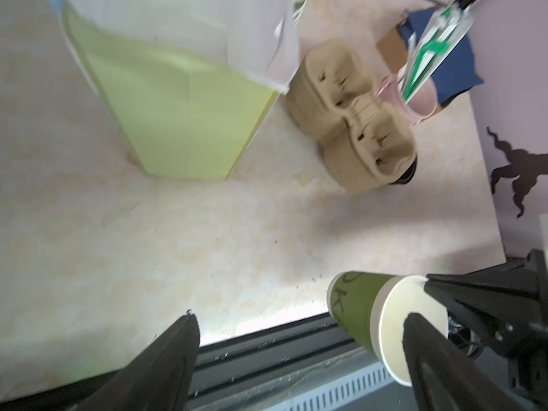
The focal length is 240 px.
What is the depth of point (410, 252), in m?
0.50
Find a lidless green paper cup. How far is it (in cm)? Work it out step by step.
Pixel: (372, 300)
Edges: (360, 344), (425, 278)
Size in the image = sqrt((425 - 360)^2 + (344 - 278)^2) = 93 px
True size: about 8.6 cm
Depth = focal length * true size / size in the image = 240 * 8.6 / 93 = 22.2 cm
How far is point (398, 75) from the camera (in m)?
0.41
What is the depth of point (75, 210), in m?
0.30
